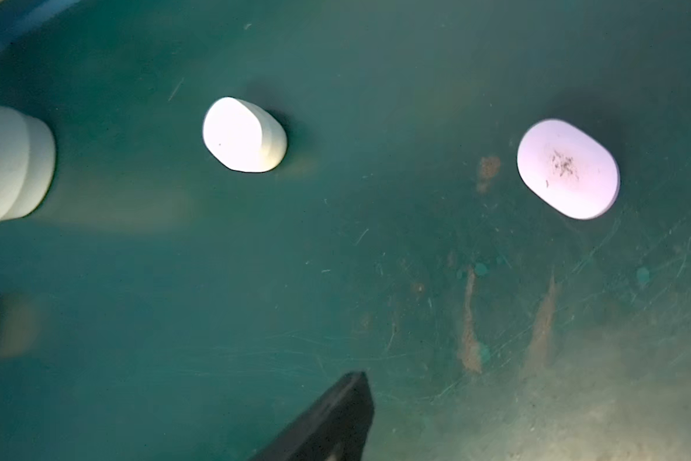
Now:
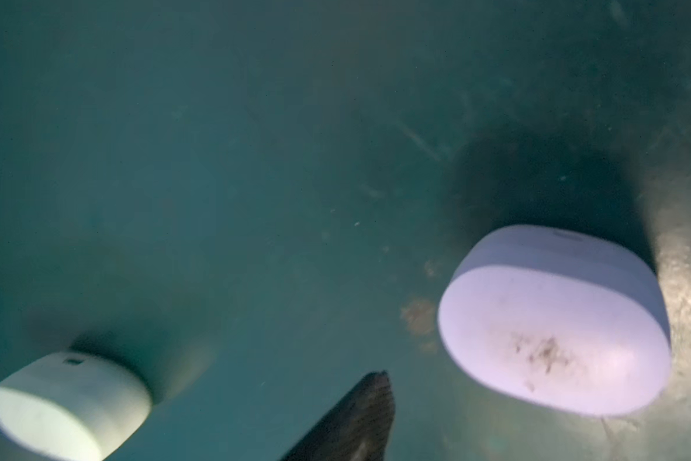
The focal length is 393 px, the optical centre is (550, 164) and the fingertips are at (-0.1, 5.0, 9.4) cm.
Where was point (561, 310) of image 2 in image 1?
[581, 147]
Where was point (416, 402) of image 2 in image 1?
[450, 220]
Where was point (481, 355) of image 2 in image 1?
[533, 158]
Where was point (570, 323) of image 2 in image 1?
[582, 154]
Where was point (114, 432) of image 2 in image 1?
[266, 153]
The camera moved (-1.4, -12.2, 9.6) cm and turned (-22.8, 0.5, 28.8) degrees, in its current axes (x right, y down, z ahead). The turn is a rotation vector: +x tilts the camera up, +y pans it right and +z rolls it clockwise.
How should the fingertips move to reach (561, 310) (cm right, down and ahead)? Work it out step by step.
In image 1: (581, 147)
Lens distortion: small
Without the rotation = (581, 147) rotated by (22.8, -0.5, -28.8) degrees = (526, -28)
Disparity in y = -28 - 310 = -338 px
Pixels from centre = -28 - 164 = -192 px
Depth = (focal length * move down - pixels from centre * move ahead) / disparity = (393 * (-12.2) - (-192) * 9.6) / (-338) = (-4794.6 - (-1843.2)) / (-338) = -2951.4 / (-338) = 8.7 cm
Right of the camera ≈ 0.2 cm
Down from the camera ≈ 3.0 cm
Offset = (right, down, depth) - fingertips = (0.2, 3.0, 8.7) - (-0.1, 5.0, 9.4) = (0.3, -2.0, -0.7) cm
Is that point where the fingertips would close? no
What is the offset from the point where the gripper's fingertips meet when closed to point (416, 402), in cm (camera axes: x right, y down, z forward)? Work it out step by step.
In image 1: (450, 220)
Lens distortion: small
Without the rotation = (450, 220) rotated by (22.8, -0.5, -28.8) degrees = (447, 111)
Disparity in y = 111 - 402 = -291 px
Pixels from centre = 111 - 164 = -53 px
Depth = (focal length * move down - pixels from centre * move ahead) / disparity = (393 * (-12.2) - (-53) * 9.6) / (-291) = (-4794.6 - (-508.8)) / (-291) = -4285.8 / (-291) = 14.7 cm
Right of the camera ≈ -5.0 cm
Down from the camera ≈ 8.4 cm
Offset = (right, down, depth) - fingertips = (-5.0, 8.4, 14.7) - (-0.1, 5.0, 9.4) = (-4.9, 3.4, 5.3) cm
Is that point where the fingertips would close? no
